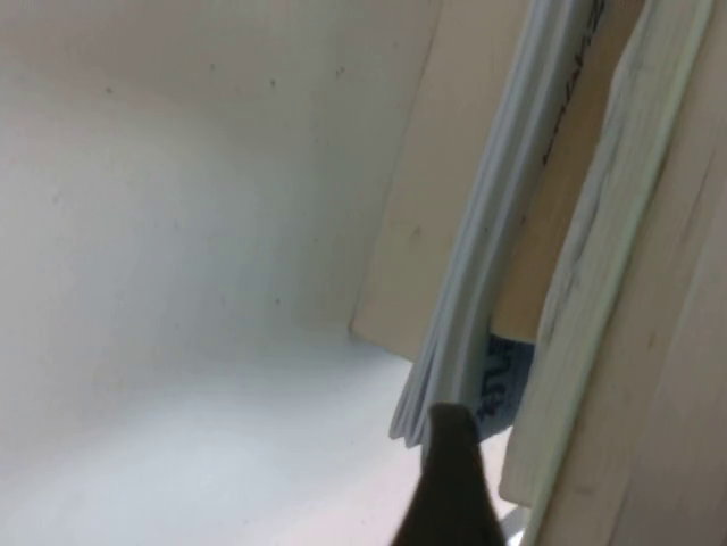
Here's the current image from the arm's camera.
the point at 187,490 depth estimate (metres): 0.202
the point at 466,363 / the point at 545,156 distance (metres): 0.069
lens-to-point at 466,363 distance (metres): 0.215
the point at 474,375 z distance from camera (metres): 0.222
